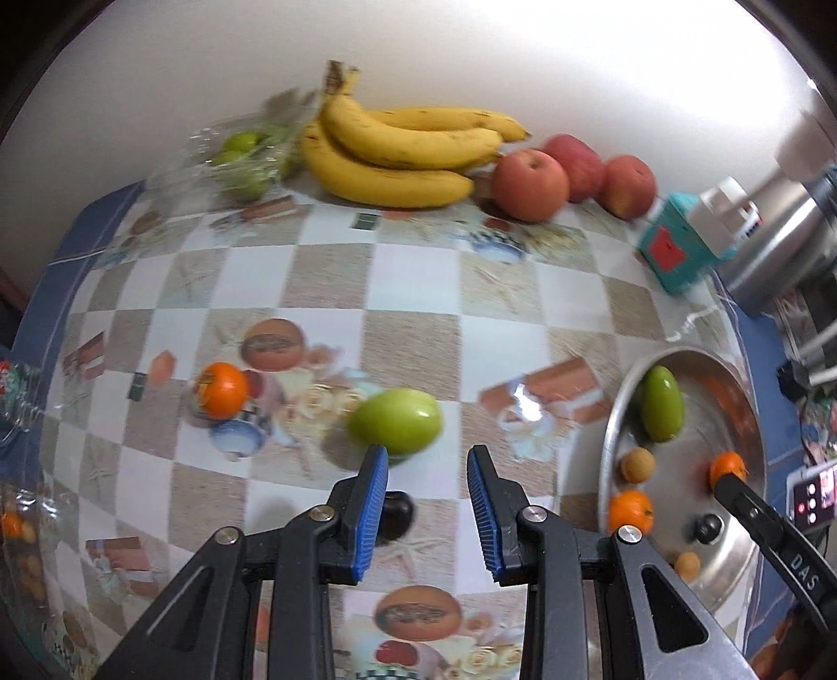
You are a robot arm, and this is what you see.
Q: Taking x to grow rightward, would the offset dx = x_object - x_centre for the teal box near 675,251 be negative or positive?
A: positive
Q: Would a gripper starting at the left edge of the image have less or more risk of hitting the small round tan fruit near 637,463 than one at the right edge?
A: less
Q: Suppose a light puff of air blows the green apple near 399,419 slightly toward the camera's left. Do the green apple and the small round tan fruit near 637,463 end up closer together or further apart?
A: further apart
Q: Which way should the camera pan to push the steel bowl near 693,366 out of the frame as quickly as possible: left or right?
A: left
